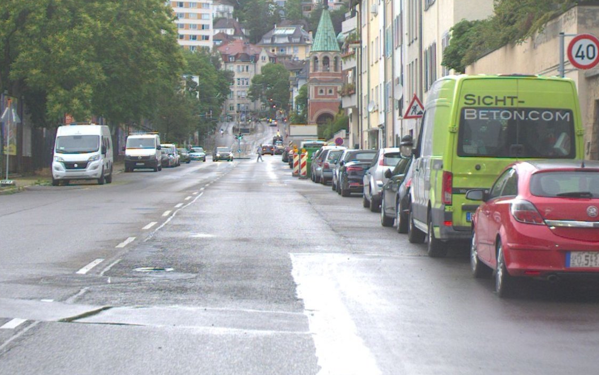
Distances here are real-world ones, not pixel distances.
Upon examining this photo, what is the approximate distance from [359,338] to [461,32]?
5781cm

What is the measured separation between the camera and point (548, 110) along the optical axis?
77.7 ft

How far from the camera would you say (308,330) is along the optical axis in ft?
49.3

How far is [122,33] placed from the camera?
79190mm

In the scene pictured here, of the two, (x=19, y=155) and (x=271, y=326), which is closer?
(x=271, y=326)

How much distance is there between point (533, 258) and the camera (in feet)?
58.9

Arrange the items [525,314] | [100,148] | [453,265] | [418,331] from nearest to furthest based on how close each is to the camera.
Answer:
[418,331], [525,314], [453,265], [100,148]

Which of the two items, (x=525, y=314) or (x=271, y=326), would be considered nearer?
(x=271, y=326)

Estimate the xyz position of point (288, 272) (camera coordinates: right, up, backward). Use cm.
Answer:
(-13, -97, -2110)

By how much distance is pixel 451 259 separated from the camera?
23.6 m

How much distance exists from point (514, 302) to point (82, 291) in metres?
4.33

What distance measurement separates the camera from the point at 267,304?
17.1 m

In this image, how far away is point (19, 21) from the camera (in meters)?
77.2

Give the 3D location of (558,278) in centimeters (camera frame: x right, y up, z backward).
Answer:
(257, -90, -1812)

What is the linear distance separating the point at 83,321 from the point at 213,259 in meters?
7.56

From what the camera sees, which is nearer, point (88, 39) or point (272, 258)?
point (272, 258)

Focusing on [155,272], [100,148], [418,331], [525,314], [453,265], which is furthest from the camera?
[100,148]

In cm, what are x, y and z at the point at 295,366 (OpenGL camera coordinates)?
(-3, -121, -1243)

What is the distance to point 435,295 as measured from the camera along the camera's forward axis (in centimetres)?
1834

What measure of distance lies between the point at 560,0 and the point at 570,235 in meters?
28.1

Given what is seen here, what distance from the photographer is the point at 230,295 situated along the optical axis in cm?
1791

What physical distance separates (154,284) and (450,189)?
6.52 m

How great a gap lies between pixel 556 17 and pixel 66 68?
37854 millimetres
